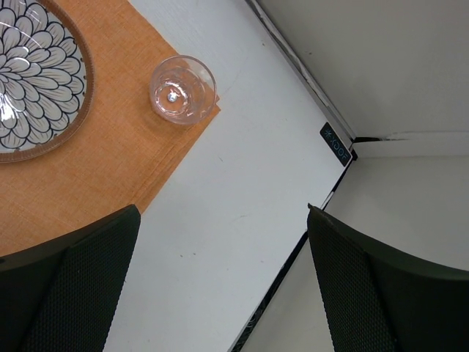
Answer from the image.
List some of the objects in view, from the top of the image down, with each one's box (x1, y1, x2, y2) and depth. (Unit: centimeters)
orange placemat: [0, 0, 219, 256], 40.8 cm
white patterned plate: [0, 0, 94, 162], 35.3 cm
clear glass cup: [149, 55, 217, 125], 43.6 cm

